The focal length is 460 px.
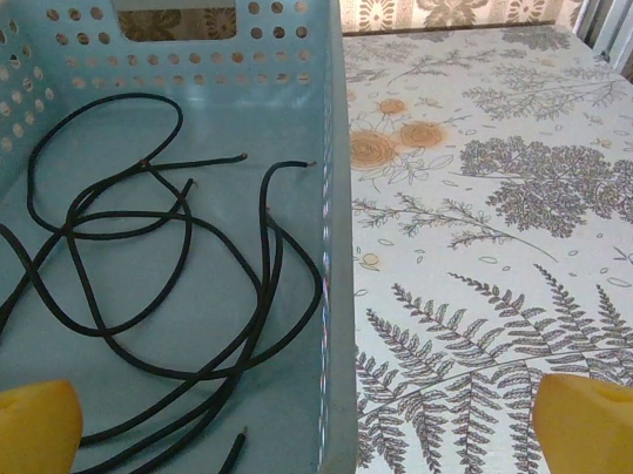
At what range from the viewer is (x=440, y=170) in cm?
27.9

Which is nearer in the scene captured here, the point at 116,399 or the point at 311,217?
the point at 116,399

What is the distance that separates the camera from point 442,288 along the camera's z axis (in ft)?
0.72

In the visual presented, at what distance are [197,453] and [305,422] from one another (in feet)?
0.13

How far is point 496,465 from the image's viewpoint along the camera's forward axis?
0.544ft

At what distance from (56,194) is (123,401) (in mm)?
144

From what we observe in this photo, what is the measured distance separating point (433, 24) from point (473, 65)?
0.09m

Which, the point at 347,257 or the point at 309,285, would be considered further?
the point at 309,285

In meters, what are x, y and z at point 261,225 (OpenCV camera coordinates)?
(-0.029, -0.006, 0.240)

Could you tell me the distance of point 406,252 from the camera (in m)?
0.23

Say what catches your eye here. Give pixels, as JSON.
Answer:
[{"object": "blue basket", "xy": [328, 181]}]

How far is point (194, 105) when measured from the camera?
1.064 feet

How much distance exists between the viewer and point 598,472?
7.8cm

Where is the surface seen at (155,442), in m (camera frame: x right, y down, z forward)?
(-0.060, 0.076, 0.168)

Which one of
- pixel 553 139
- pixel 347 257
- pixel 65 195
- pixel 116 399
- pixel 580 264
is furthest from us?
pixel 553 139

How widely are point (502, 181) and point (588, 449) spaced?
0.21 metres

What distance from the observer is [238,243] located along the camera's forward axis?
0.775 feet

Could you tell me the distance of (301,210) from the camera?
0.824 ft
